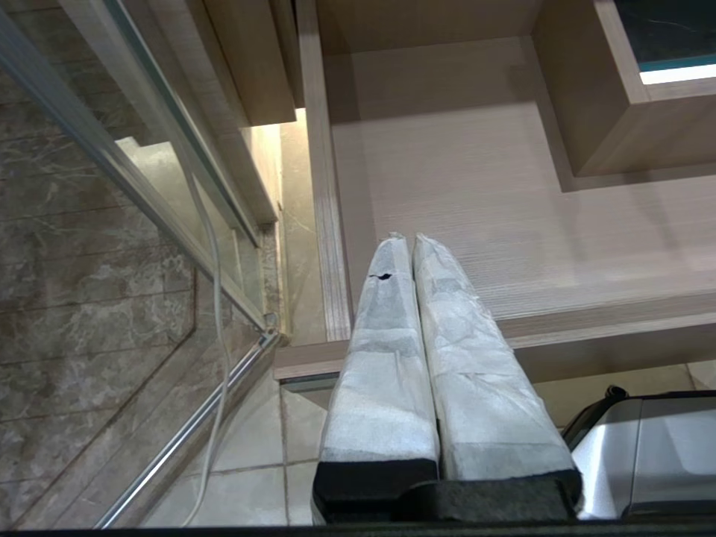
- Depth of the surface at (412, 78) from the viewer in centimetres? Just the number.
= 54.3
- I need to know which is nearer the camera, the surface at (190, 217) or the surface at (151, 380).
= surface at (190, 217)
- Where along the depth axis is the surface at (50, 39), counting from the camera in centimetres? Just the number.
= 24.1
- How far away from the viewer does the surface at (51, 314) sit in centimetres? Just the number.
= 68.5
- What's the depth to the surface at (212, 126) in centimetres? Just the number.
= 50.7
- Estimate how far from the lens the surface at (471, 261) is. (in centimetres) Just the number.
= 46.5
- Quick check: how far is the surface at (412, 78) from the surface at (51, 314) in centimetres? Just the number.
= 58.8
